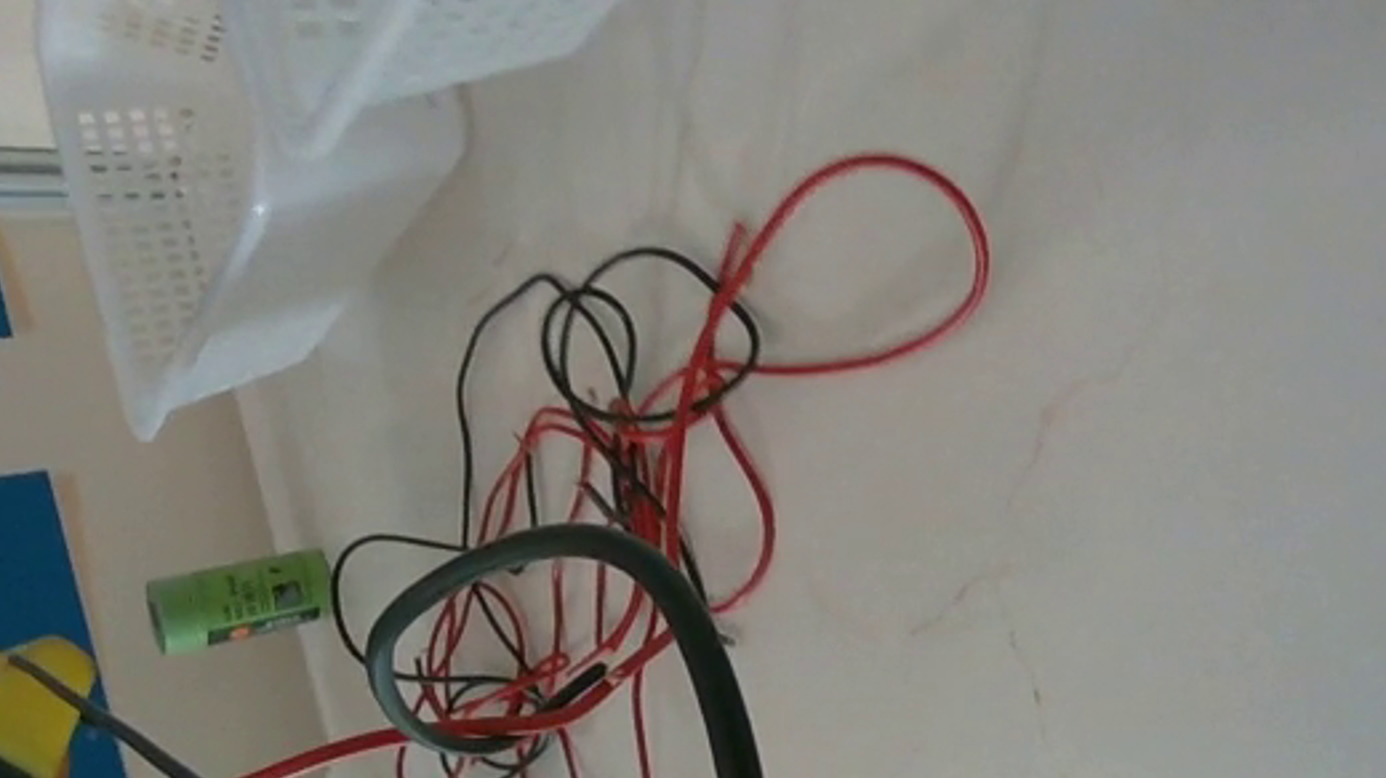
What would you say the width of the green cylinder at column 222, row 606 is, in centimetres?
Best guess: 4.5 cm.
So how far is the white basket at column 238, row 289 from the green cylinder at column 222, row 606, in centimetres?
The distance is about 30.7 cm.
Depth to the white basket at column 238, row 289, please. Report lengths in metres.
Roughly 0.435 m from the viewpoint.
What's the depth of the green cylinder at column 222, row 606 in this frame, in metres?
0.672 m, roughly.
